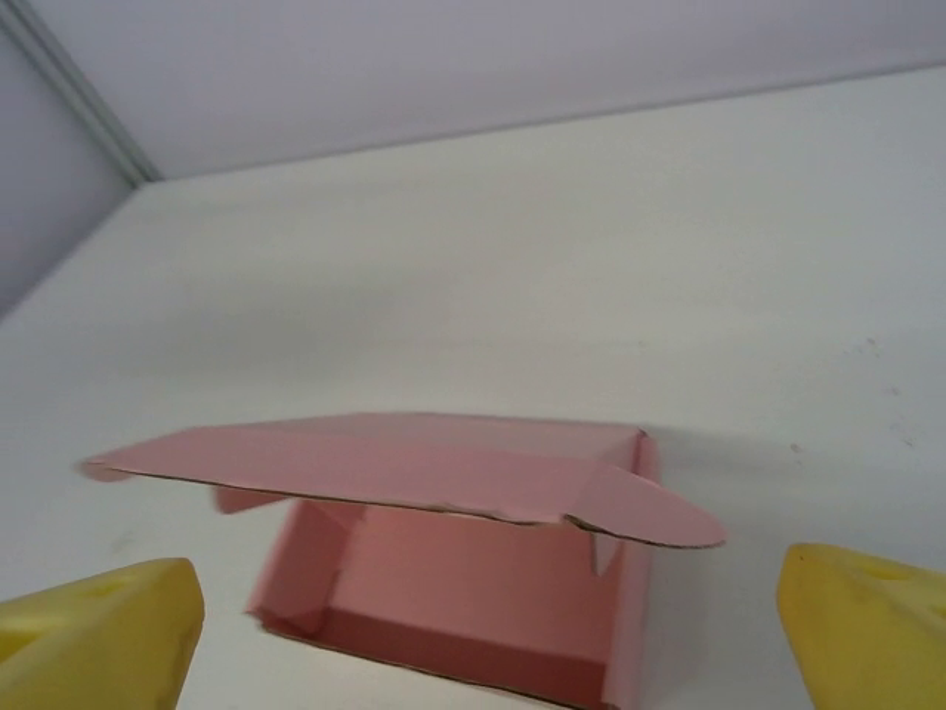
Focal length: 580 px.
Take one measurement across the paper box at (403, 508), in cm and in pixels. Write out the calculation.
Physical size ≈ 12.7 cm
Edges: (395, 663), (409, 415)
Apparent size = √((409 - 395)² + (663 - 415)²) = 248 px
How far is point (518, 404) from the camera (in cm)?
31.6
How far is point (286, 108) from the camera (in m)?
0.61
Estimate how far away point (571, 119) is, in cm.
54.1
